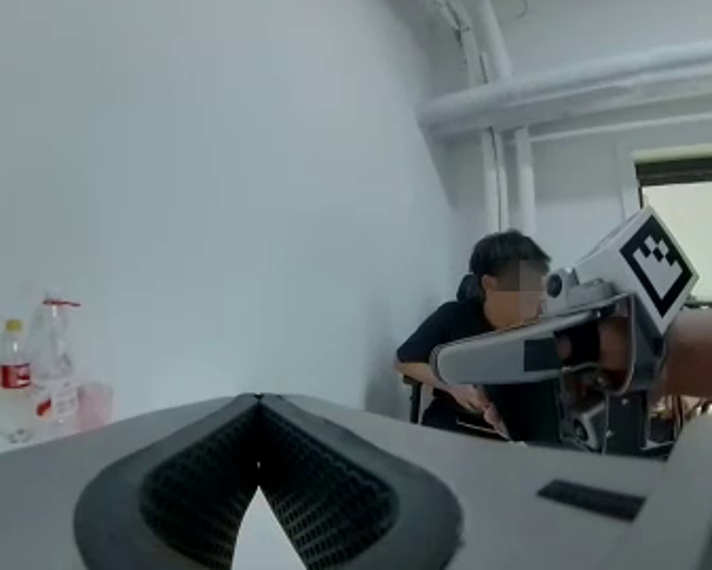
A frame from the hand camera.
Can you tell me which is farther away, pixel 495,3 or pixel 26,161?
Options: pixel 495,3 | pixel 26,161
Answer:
pixel 495,3
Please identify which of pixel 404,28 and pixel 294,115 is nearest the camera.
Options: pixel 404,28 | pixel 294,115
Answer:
pixel 294,115
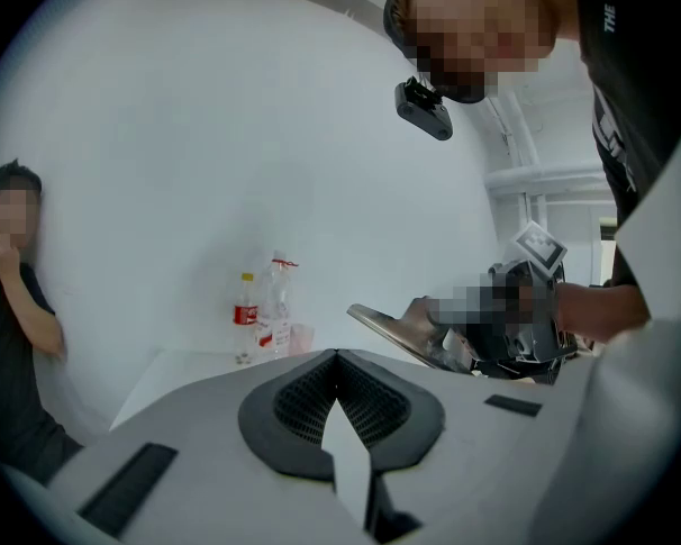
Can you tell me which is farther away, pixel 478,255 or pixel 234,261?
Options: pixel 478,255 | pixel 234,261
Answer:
pixel 478,255
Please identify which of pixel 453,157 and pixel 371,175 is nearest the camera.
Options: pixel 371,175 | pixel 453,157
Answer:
pixel 371,175
